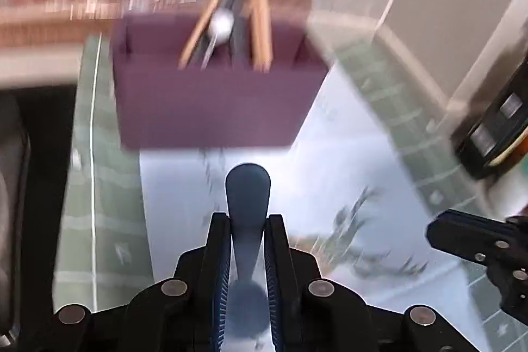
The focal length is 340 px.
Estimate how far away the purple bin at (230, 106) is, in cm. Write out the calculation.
Real span ≈ 17.7 cm
Edges: (114, 81), (323, 78)
Span in pixels = √((323 − 114)² + (81 − 78)²) = 209 px
Distance = focal length × real span ÷ span in pixels = 340 × 17.7 ÷ 209 = 28.8 cm
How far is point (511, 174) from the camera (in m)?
0.34
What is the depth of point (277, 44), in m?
0.34
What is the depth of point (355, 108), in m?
0.43
